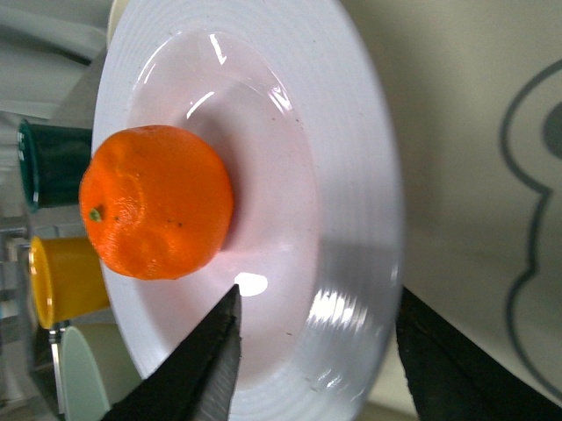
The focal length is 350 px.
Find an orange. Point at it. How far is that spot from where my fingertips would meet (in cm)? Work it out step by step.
Where the fingertips would meet: pixel (308, 293), depth ≈ 10.0 cm
Orange: pixel (156, 197), depth ≈ 14.2 cm
Forward = object depth - fingertip depth = 14.2 - 10.0 = 4.2 cm
Right of the fingertips ≈ -5.8 cm
Down from the fingertips ≈ -2.9 cm
Distance = √(forward² + right² + down²) = √(4.2² + (-5.8)² + (-2.9)²) = 7.7 cm
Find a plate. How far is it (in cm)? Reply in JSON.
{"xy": [305, 328], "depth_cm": 11.7}
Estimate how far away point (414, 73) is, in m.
0.110
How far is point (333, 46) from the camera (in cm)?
9.9
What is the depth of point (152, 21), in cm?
16.6
